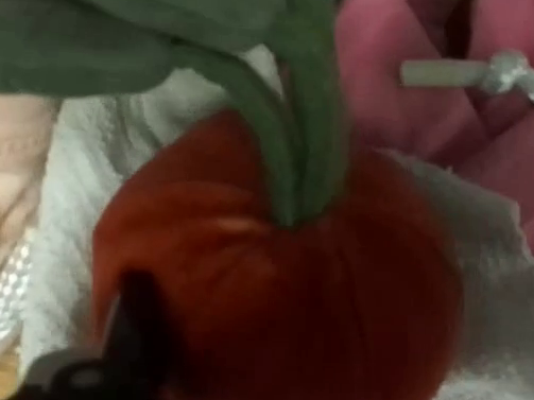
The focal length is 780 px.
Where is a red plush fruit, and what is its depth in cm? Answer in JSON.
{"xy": [312, 306], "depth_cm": 14.4}
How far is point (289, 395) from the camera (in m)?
0.142
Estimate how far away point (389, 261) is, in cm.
15.1
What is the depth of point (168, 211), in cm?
15.2
